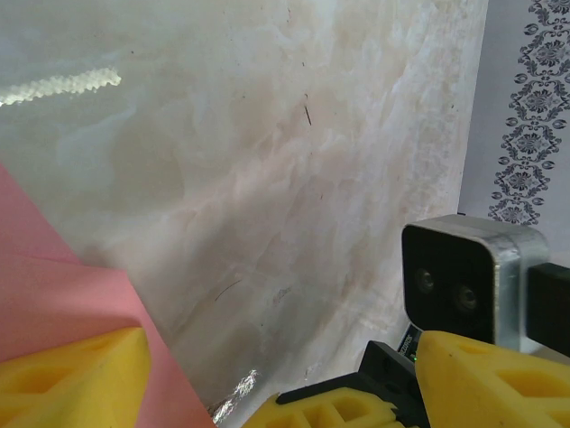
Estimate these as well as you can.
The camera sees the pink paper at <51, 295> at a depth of 0.074 metres.
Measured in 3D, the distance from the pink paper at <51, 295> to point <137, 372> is 0.028 metres.
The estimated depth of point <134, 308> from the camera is 0.092 metres.
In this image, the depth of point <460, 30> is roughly 0.328 metres.
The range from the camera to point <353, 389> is 0.118 metres.
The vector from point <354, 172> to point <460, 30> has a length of 0.231 metres.
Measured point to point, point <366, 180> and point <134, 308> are 0.158 metres apart.
